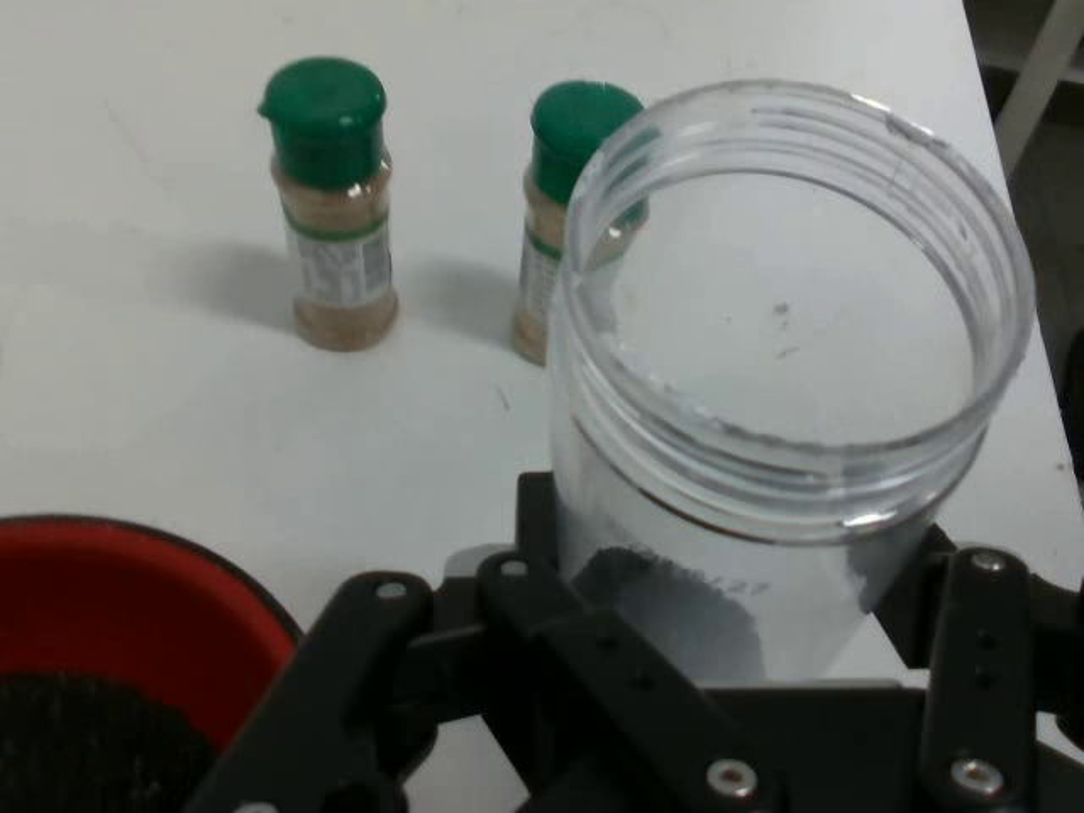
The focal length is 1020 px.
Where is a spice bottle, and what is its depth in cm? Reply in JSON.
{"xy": [326, 102], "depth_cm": 30.3}
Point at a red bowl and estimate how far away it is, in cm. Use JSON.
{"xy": [126, 602], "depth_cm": 26.3}
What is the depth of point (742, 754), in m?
0.10
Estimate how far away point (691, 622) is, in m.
0.17
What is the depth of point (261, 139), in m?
0.44
